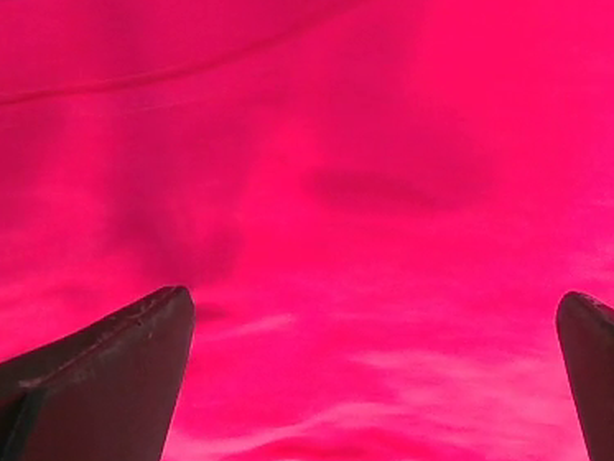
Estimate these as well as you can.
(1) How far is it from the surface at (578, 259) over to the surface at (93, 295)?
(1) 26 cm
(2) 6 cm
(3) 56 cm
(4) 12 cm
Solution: 4
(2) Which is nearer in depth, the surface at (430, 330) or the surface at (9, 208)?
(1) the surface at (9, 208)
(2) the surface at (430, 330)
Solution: 1
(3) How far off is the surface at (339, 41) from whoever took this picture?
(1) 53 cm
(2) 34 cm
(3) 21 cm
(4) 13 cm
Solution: 4
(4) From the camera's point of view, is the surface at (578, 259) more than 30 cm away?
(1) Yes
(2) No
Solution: 2
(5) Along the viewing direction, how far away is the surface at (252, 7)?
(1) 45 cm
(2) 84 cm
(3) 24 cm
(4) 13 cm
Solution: 4
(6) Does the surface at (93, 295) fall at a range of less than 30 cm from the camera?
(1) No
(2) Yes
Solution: 2
